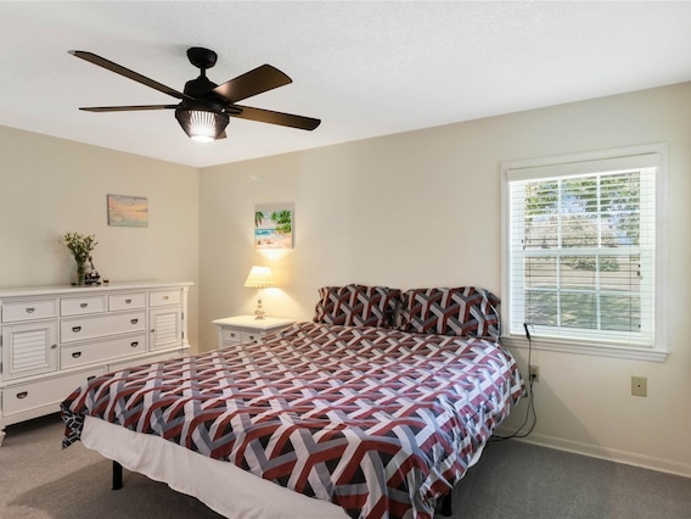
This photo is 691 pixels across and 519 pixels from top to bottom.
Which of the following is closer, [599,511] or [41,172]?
[599,511]

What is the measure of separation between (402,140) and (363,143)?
1.27ft

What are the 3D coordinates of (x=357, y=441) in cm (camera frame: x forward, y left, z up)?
(146, -4, -62)

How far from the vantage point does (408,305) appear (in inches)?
132

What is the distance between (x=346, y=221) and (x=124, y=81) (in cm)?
203

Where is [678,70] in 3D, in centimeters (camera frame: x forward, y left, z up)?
(239, -189, 107)

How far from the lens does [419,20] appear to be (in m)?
1.91

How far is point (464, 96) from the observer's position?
2.80 metres

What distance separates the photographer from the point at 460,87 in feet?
8.67

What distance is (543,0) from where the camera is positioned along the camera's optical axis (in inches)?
69.3

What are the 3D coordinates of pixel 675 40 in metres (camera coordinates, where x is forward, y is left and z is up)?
(2.07, -1.63, 1.07)

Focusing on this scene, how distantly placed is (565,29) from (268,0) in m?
1.37

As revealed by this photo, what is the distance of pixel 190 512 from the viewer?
2.14 metres

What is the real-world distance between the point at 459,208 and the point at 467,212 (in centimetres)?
8

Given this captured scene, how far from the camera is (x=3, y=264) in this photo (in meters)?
3.41

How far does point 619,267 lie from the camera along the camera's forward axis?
9.11 feet

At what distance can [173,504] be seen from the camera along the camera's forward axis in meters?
2.21

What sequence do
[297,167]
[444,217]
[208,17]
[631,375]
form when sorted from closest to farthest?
[208,17] → [631,375] → [444,217] → [297,167]

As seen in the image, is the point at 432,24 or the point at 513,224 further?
the point at 513,224

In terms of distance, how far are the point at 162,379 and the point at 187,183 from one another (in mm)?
3224

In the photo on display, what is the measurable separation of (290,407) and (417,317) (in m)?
1.68

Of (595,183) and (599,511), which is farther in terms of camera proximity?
(595,183)

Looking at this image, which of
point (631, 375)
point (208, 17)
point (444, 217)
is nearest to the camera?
point (208, 17)
